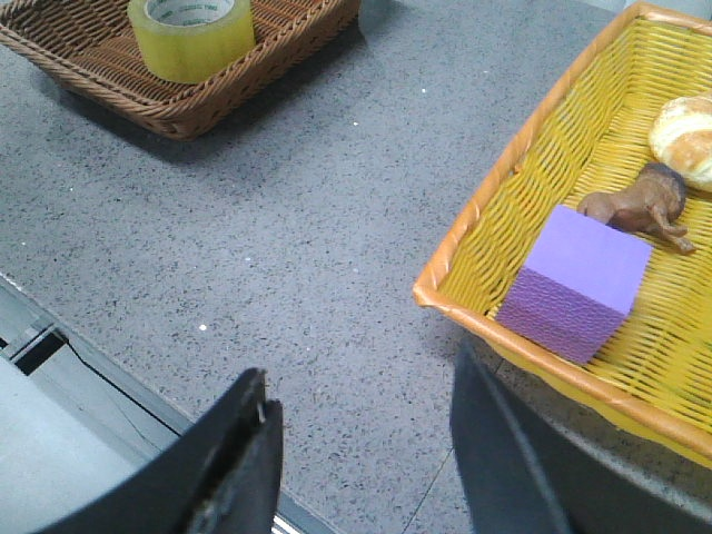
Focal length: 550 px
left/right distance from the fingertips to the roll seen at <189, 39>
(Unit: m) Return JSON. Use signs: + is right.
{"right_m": -0.147}

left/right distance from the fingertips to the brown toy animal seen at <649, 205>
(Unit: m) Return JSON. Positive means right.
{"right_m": 0.205}

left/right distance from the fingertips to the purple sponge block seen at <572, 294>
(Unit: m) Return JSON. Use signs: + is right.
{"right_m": 0.116}

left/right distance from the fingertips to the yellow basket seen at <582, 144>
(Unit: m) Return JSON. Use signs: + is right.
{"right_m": 0.182}

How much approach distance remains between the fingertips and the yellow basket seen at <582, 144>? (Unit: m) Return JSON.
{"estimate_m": 0.357}

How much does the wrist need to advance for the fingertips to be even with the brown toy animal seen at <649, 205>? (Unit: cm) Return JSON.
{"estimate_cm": 28.3}

